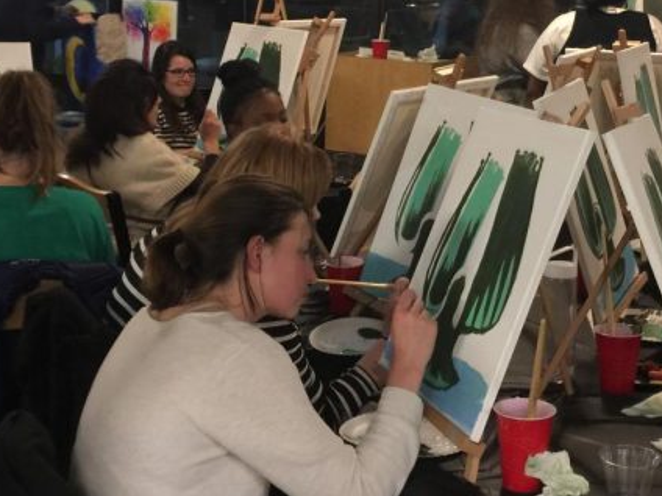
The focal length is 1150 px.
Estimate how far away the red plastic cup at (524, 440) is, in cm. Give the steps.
Opposite edges: (524, 397), (524, 494)
Physical span ~ 15.4 cm
Apparent span = 494 - 397 = 97 px
Depth = focal length * physical span / apparent span = 1150 * 15.4 / 97 = 182.6 cm
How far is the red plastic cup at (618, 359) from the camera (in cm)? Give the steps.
Opposite edges: (617, 322), (617, 395)
Physical span ~ 14.2 cm
Apparent span = 395 - 322 = 73 px
Depth = focal length * physical span / apparent span = 1150 * 14.2 / 73 = 223.7 cm
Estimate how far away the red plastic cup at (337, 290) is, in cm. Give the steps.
Opposite edges: (343, 256), (343, 315)
Physical span ~ 14.1 cm
Apparent span = 315 - 256 = 59 px
Depth = focal length * physical span / apparent span = 1150 * 14.1 / 59 = 274.8 cm
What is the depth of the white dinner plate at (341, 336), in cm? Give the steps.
Opposite edges: (308, 336), (385, 336)
Physical span ~ 16.8 cm
Apparent span = 385 - 308 = 77 px
Depth = focal length * physical span / apparent span = 1150 * 16.8 / 77 = 250.9 cm
